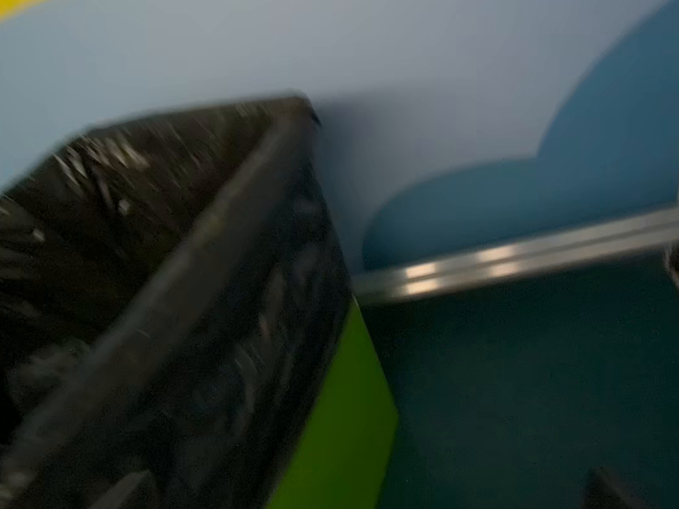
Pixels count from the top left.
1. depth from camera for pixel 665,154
0.477 metres
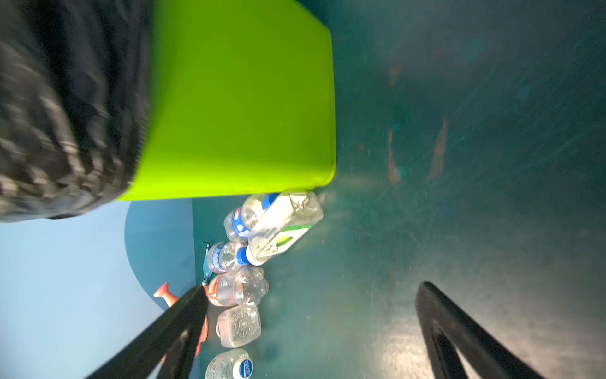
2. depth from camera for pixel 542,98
0.152 metres
